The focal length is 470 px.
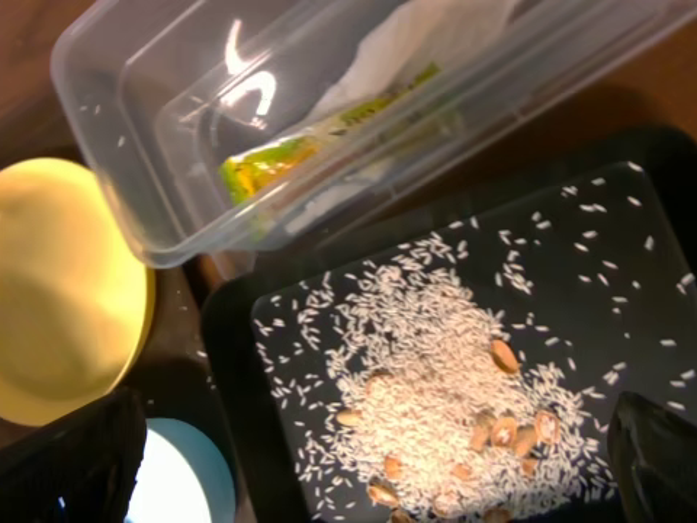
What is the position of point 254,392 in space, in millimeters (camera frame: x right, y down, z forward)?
(-58, 82, 296)

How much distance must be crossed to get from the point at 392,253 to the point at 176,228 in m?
0.120

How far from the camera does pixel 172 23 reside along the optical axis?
0.250 metres

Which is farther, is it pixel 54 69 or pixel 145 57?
pixel 145 57

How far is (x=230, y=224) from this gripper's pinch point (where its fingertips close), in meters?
0.127

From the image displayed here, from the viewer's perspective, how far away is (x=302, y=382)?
0.294m

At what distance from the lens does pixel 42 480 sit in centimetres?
7.0

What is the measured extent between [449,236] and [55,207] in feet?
0.941

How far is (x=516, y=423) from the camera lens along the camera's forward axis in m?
0.254

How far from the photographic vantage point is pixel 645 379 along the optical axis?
0.769 feet

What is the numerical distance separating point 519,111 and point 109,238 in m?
0.282

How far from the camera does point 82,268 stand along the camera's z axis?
34.6 centimetres

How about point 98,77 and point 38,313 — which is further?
point 38,313

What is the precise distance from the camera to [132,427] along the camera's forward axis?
9.4 centimetres

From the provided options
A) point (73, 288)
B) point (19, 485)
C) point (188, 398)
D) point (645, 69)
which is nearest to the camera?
point (19, 485)

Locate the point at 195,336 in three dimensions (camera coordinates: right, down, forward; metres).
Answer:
(-0.102, 0.050, 0.319)

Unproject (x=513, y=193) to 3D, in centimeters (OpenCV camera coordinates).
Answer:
(9.0, -3.7, 25.4)

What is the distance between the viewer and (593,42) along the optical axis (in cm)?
24.1

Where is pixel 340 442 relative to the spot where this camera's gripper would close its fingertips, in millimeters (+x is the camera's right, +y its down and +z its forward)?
(-9, 75, 190)

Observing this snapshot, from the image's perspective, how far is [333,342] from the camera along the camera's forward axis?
28.9cm

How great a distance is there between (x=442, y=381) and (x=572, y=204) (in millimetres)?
122

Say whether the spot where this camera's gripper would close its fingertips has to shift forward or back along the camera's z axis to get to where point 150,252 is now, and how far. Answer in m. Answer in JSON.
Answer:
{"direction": "forward", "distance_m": 0.112}

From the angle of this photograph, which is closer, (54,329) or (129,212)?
(129,212)

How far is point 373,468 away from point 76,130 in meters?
0.239

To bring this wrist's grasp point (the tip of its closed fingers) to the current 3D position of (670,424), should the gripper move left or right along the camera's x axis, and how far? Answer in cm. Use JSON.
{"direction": "right", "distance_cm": 4.9}

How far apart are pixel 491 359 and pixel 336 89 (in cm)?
17.3

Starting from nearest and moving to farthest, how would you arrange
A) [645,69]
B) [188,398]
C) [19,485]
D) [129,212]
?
1. [19,485]
2. [129,212]
3. [645,69]
4. [188,398]
